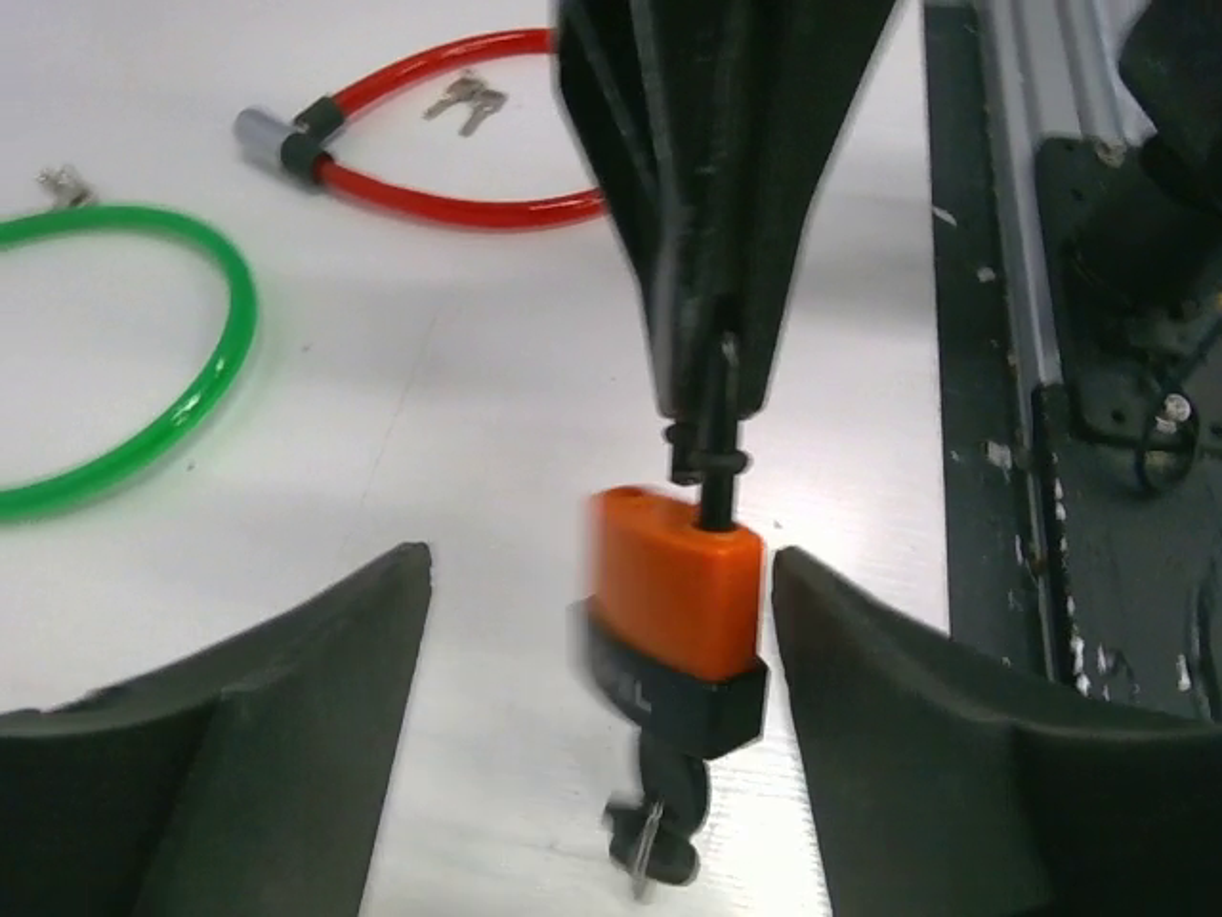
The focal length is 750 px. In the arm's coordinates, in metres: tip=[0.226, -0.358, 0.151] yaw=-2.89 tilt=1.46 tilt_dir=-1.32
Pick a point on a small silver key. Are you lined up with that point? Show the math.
Small silver key: at (485, 104)
Going straight down, the gripper lands at: (596, 561)
Offset right in the image ≈ -0.073 m
Offset up in the image ≈ 0.356 m
Image right, in the arm's axes = (cos(yaw), sin(yaw)) = (cos(-2.89), sin(-2.89)) = (-0.969, -0.249)
Image up, in the arm's axes = (-sin(yaw), cos(yaw)) = (0.249, -0.969)
Move = offset right * image right + offset up * image up = -0.073 * (-0.969, -0.249) + 0.356 * (0.249, -0.969) = (0.159, -0.327) m
Goal = tip + move = (0.226, -0.358) + (0.159, -0.327) = (0.385, -0.685) m
Distance to move = sqrt(0.159^2 + (-0.327)^2) = 0.364 m
Lined up (within 0.02 m)? 0.364 >= 0.02, so no
